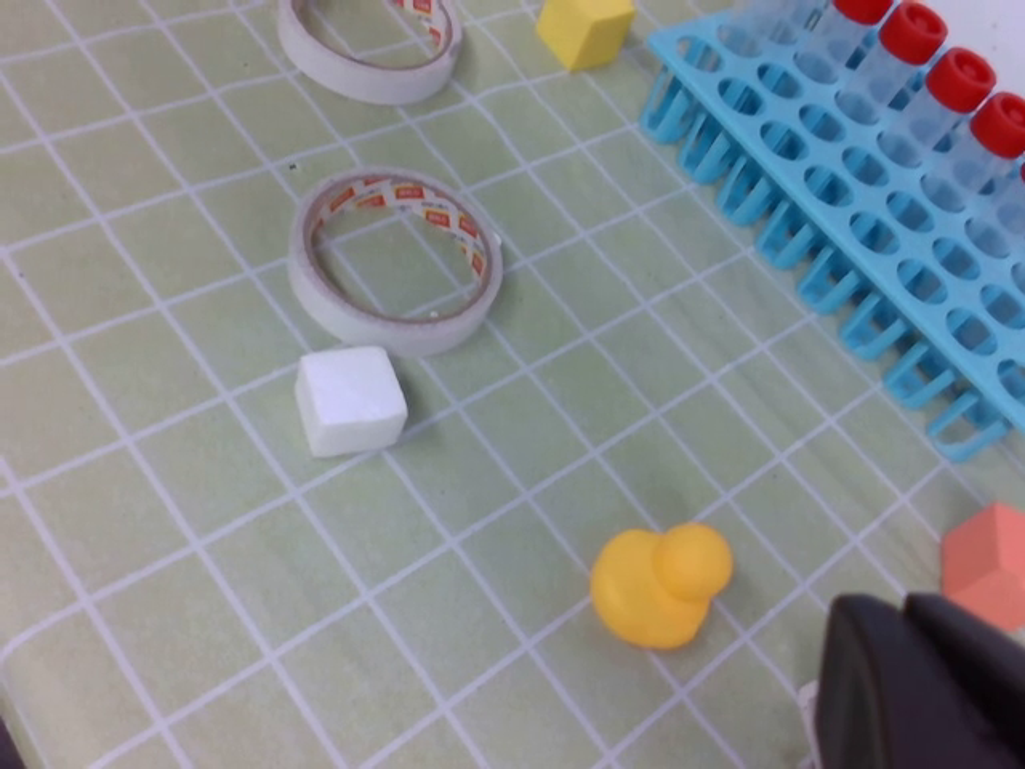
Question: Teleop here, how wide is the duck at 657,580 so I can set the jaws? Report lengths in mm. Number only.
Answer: 45

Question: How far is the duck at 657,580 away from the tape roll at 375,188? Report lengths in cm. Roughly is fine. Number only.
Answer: 22

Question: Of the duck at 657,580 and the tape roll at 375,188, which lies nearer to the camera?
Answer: duck

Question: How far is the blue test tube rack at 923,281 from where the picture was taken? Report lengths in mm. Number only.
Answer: 485

